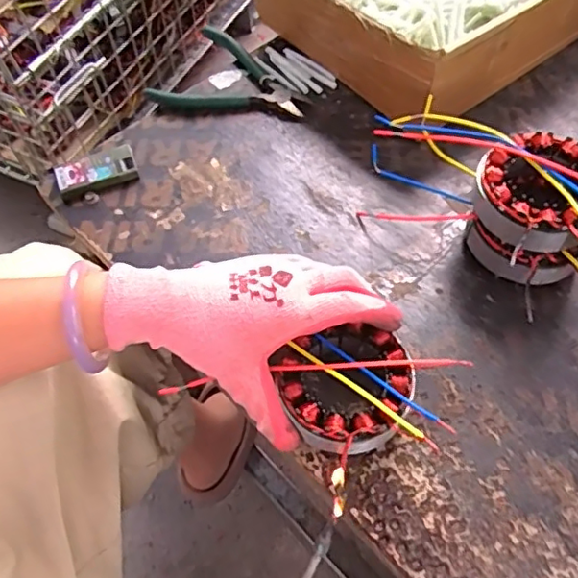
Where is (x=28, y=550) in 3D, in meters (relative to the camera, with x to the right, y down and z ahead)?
(-0.179, 0.180, 0.403)

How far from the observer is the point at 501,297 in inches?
17.12

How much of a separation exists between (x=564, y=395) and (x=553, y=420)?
0.020m

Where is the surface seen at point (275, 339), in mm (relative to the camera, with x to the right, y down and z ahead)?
(-8, 30, 348)

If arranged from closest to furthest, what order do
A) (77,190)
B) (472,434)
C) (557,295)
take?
(472,434) → (557,295) → (77,190)

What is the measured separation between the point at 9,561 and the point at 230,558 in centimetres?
53.3

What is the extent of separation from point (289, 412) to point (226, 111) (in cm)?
30.7

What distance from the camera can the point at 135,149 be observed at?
52.6cm

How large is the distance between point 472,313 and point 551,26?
28.1 cm

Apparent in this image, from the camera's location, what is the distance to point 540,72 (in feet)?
1.841

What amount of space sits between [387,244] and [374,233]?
1.4cm

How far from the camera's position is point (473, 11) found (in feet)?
1.698

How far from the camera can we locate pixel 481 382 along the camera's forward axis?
40.2 cm

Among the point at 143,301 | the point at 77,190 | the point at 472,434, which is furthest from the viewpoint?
the point at 77,190

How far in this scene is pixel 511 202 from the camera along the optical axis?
393 millimetres

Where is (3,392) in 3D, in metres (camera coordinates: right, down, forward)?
(-0.184, 0.066, 0.377)

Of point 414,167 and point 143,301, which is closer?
point 143,301

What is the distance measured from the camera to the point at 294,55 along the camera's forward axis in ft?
1.863

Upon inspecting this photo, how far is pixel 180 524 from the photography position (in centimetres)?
88.8

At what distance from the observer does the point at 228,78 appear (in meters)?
0.568

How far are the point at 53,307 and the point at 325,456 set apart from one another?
190mm

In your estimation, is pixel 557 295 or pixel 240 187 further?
pixel 240 187

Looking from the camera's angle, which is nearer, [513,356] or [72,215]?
[513,356]
